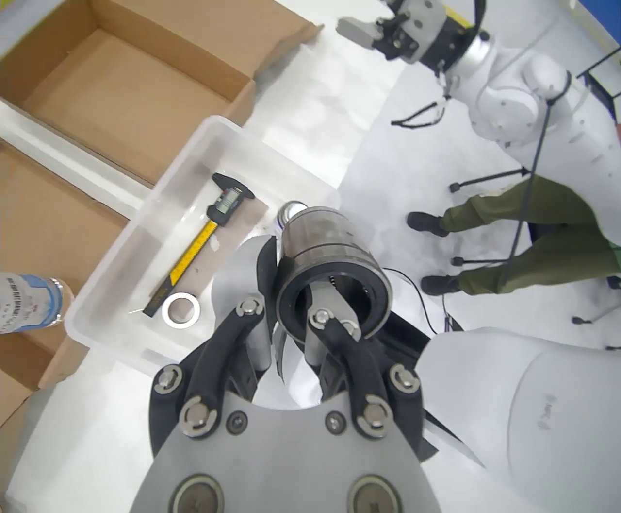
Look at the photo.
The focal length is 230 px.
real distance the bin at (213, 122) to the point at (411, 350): 88 cm.
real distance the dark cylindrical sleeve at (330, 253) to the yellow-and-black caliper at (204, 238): 28 cm.
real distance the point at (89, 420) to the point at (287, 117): 56 cm.
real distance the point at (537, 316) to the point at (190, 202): 207 cm.
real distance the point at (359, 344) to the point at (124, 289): 33 cm.
